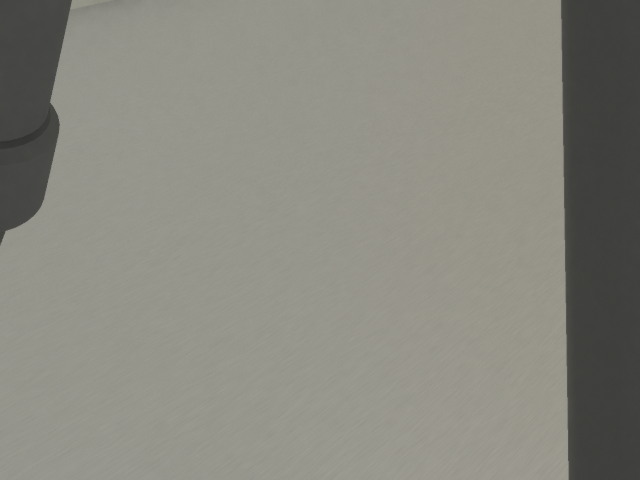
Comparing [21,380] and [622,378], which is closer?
[622,378]

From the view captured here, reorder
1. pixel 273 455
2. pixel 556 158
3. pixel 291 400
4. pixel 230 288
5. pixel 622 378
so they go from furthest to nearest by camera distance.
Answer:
1. pixel 556 158
2. pixel 230 288
3. pixel 291 400
4. pixel 273 455
5. pixel 622 378

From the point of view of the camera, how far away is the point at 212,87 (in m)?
1.740

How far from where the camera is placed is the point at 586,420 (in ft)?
0.675

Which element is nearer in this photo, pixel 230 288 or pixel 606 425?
pixel 606 425

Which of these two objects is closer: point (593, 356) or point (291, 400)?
point (593, 356)

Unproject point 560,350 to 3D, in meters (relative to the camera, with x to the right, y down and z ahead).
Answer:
(0.210, 0.096, 0.887)

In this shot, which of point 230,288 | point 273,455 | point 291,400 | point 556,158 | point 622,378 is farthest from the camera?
point 556,158

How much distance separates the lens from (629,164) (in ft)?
0.576

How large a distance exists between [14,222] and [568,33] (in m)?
0.328

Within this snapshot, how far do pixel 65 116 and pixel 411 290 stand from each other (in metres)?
0.815

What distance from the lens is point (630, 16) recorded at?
16.7 centimetres

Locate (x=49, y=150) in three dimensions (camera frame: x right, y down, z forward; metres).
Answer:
(-0.119, -0.039, 0.449)

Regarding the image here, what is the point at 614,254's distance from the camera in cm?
18.4

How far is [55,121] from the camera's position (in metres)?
0.460

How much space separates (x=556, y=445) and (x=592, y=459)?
575 millimetres

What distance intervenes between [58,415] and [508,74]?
45.82 inches

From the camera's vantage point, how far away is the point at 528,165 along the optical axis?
1.328m

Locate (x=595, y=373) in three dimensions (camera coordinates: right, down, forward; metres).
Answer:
(0.054, 0.026, 0.199)

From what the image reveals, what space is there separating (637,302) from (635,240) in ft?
0.039

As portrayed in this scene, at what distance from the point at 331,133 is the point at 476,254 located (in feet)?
1.519

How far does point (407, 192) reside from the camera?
1251 millimetres

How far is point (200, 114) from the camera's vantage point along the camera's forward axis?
5.224 feet
